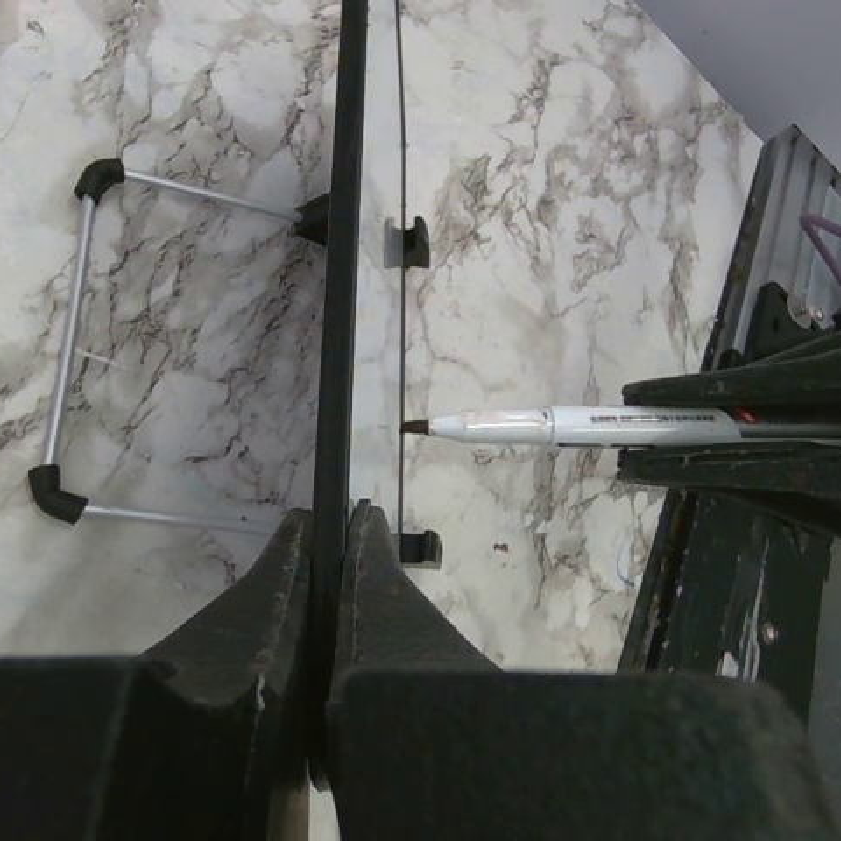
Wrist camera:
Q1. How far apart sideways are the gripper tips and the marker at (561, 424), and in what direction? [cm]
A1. 5.2 cm right

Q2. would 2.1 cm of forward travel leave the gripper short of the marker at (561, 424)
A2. Yes

